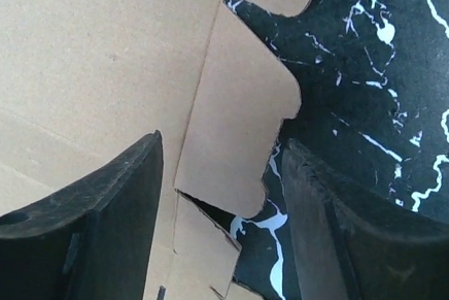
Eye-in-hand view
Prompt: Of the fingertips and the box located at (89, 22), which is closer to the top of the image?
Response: The box located at (89, 22) is closer to the top edge than the fingertips.

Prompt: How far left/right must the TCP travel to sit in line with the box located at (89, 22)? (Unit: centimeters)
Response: 6.0 centimeters left to line up with the box located at (89, 22).

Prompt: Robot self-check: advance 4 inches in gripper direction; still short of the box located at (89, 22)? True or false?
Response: false

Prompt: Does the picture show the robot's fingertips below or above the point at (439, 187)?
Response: In the picture, the robot's fingertips are above the point at (439, 187).

